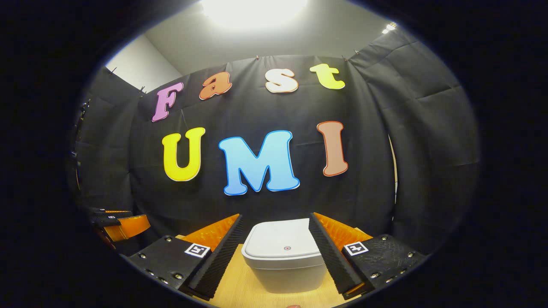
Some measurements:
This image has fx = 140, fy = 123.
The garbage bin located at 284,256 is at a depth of 208 mm.
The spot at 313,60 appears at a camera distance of 691 mm.
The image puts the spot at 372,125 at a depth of 596 mm.
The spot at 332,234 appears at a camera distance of 93 mm.
